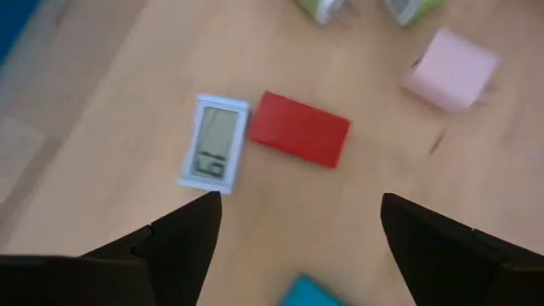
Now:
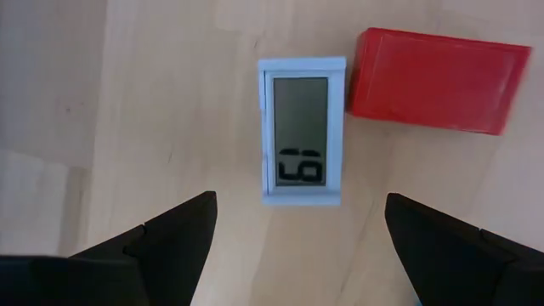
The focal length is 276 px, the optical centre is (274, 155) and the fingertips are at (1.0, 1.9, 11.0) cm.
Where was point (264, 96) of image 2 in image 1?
[197, 115]
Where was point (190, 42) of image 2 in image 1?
[164, 77]
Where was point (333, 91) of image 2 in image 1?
[240, 121]
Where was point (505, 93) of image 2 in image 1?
[337, 143]
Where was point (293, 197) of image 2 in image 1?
[200, 183]
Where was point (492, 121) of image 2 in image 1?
[331, 158]
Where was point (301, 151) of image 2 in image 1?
[213, 155]
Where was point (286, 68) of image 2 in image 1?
[214, 101]
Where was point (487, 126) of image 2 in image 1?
[328, 160]
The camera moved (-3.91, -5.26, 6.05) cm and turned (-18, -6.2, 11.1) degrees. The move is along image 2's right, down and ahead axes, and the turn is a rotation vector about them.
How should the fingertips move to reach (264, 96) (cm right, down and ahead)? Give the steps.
Same point in image 1: (197, 115)
Lens distortion: small
With the camera's turn undone = (197, 115) rotated by (18, 6.2, -11.1) degrees = (208, 36)
Shift in y = 36 - 96 = -60 px
Pixels from centre = 36 - 155 = -119 px
Depth = (focal length · move down - pixels from centre · move ahead) / shift = (276 · (-5.26) - (-119) · 6.05) / (-60) = (-1451.76 - (-719.95)) / (-60) = -731.81 / (-60) = 12.2 cm
Right of the camera = (x - centre x) · depth / focal length = (264 - 274) · 12.2 / 276 = -0.4 cm
Down from the camera = (y - centre y) · depth / focal length = (96 - 155) · 12.2 / 276 = -2.6 cm
From the fingertips = (right, down, depth) - fingertips = (-0.4, -2.6, 12.2) - (1.0, 1.9, 11.0) = (-1.4, -4.5, 1.2) cm
If I closed now, would that point be between the fingertips? no
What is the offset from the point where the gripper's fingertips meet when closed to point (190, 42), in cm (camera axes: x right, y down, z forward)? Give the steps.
Same point in image 1: (164, 77)
Lens distortion: small
With the camera's turn undone = (164, 77) rotated by (18, 6.2, -11.1) degrees = (162, 1)
Shift in y = 1 - 42 = -41 px
Pixels from centre = 1 - 155 = -154 px
Depth = (focal length · move down - pixels from centre · move ahead) / shift = (276 · (-5.26) - (-154) · 6.05) / (-41) = (-1451.76 - (-931.7)) / (-41) = -520.06 / (-41) = 12.7 cm
Right of the camera = (x - centre x) · depth / focal length = (190 - 274) · 12.7 / 276 = -3.9 cm
Down from the camera = (y - centre y) · depth / focal length = (42 - 155) · 12.7 / 276 = -5.2 cm
From the fingertips = (right, down, depth) - fingertips = (-3.9, -5.2, 12.7) - (1.0, 1.9, 11.0) = (-4.9, -7.1, 1.7) cm
If I closed now, would that point be between the fingertips? no
